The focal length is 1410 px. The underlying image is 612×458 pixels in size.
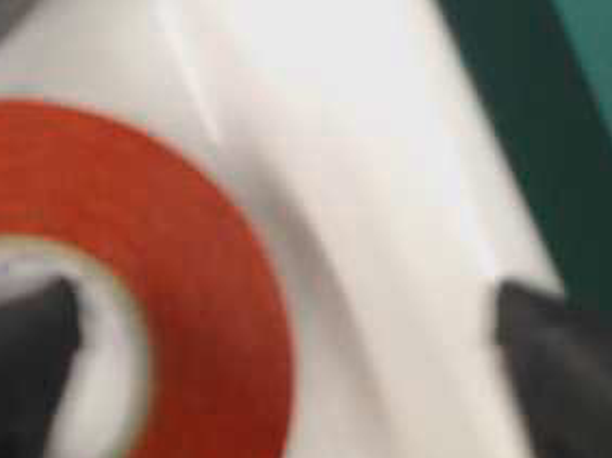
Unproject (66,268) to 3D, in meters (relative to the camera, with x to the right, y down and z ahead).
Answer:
(-0.032, 0.005, 0.186)

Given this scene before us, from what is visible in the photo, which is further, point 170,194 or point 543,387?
point 170,194

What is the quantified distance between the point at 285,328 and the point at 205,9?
5.1 centimetres

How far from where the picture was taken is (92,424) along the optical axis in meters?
0.18

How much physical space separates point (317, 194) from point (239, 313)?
0.02 m

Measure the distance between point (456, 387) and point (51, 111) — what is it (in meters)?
0.07

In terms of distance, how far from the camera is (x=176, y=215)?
0.624 ft

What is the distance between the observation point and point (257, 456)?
0.18 metres

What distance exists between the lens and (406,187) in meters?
0.18

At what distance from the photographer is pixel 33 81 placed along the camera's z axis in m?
0.21

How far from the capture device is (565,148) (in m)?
0.23

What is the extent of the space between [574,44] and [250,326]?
8.0 cm

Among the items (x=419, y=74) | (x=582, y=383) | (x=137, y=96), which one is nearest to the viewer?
(x=582, y=383)

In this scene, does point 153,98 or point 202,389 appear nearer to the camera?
point 202,389

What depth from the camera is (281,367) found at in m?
0.19

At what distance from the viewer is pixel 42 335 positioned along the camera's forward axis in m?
0.14

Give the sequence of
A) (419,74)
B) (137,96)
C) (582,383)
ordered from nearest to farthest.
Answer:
1. (582,383)
2. (419,74)
3. (137,96)

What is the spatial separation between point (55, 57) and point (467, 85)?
0.07 m

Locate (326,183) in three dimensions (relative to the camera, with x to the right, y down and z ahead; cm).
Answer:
(0.3, -0.6, 19.6)

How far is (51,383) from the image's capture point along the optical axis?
14.3 cm

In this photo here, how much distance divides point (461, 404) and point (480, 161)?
0.103 ft

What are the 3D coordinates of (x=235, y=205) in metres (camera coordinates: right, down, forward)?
(-0.010, -0.003, 0.192)

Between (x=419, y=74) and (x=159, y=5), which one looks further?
(x=159, y=5)
